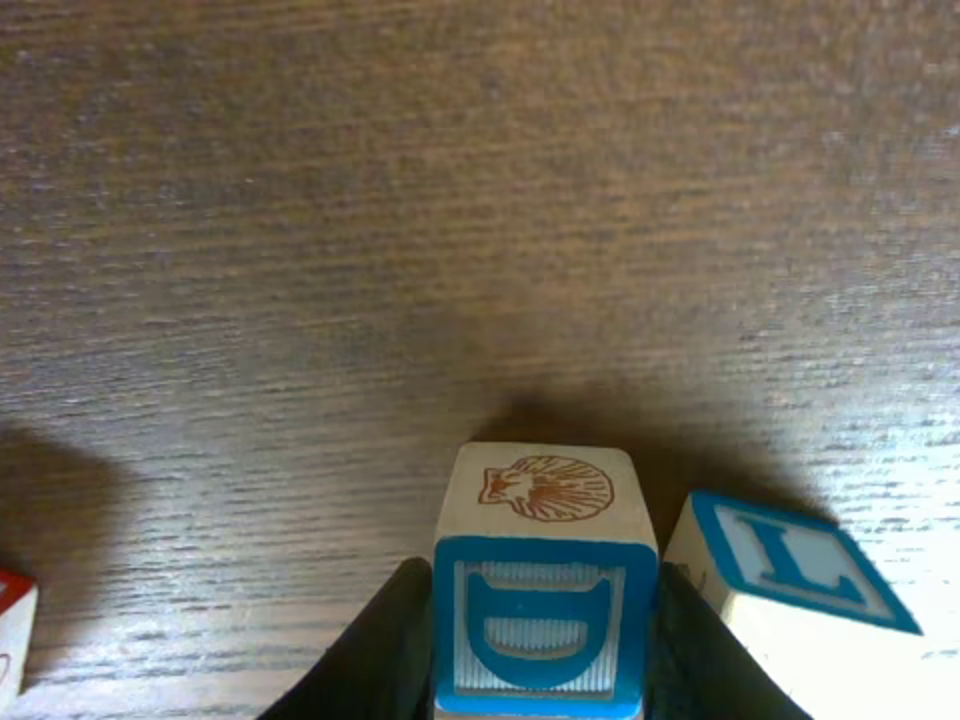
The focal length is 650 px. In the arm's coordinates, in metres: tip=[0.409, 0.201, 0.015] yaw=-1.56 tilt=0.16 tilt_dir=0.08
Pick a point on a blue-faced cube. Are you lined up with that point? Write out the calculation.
Blue-faced cube: pixel (547, 559)
Spot straight below the gripper: (537, 595)
Offset right in the image ≈ 0.001 m
Offset up in the image ≈ 0.012 m
Image right, in the arm's axes = (cos(yaw), sin(yaw)) = (cos(-1.56), sin(-1.56)) = (0.011, -1.000)
Image up, in the arm's axes = (-sin(yaw), cos(yaw)) = (1.000, 0.011)
Move = offset right × image right + offset up × image up = 0.001 × (0.011, -1.000) + 0.012 × (1.000, 0.011) = (0.012, -0.001) m
Target = tip + move = (0.409, 0.201) + (0.012, -0.001) = (0.421, 0.200) m
Distance to move = √(0.012² + (-0.001)²) = 0.012 m
Lined up (within 0.02 m)? 0.012 < 0.02, so yes
